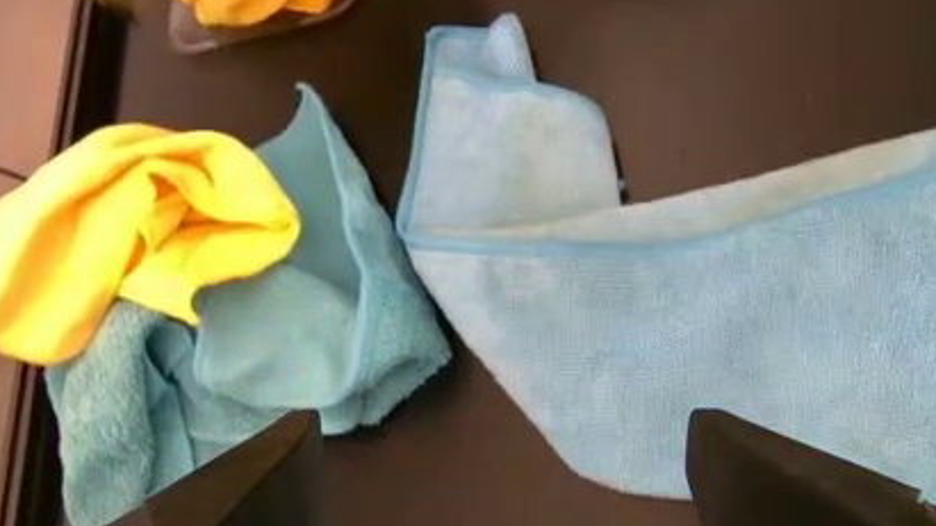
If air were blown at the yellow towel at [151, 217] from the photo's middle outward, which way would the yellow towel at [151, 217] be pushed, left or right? left
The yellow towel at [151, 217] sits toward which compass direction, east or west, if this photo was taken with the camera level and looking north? west
